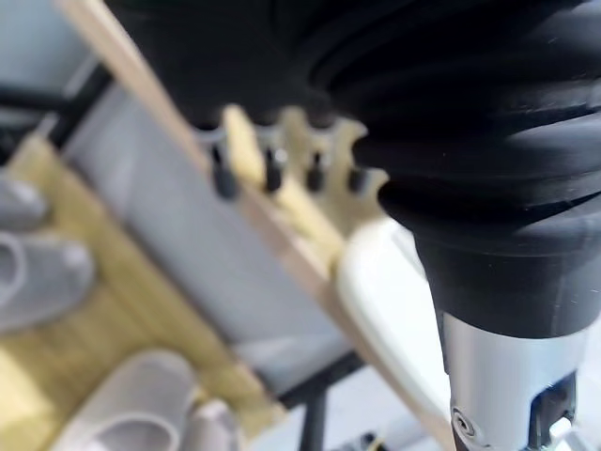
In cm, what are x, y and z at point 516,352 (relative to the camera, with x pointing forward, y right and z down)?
(7.9, 5.6, 3.0)

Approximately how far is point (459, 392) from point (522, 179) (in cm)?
7.5

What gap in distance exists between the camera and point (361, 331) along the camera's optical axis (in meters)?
0.178

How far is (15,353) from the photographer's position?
28.9 cm

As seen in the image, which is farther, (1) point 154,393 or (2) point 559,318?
(1) point 154,393

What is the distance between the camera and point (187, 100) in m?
0.094

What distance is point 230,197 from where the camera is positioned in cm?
16.8

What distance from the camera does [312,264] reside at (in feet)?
0.578

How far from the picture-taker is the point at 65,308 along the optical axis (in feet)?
1.073

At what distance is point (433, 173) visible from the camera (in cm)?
6.2

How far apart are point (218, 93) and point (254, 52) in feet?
0.077

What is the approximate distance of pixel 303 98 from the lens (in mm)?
89

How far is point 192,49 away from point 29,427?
14.19 inches

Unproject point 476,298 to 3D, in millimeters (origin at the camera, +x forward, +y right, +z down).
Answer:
(76, 43, 14)

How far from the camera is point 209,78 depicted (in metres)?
0.082

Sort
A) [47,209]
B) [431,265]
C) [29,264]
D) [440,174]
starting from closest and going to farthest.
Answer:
[440,174]
[431,265]
[29,264]
[47,209]

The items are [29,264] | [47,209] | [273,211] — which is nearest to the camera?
[273,211]

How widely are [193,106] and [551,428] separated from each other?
15.2cm

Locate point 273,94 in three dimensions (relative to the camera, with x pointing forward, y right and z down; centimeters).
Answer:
(8.7, -1.0, -4.3)

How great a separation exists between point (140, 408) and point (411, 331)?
0.269 metres

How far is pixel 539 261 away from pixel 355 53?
0.059 m

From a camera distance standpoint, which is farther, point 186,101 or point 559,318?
point 186,101

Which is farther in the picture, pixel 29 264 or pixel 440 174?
pixel 29 264
